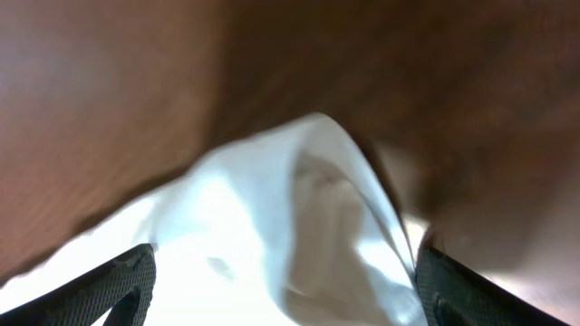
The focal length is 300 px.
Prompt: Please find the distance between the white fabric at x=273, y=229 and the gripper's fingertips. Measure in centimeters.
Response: 1.6

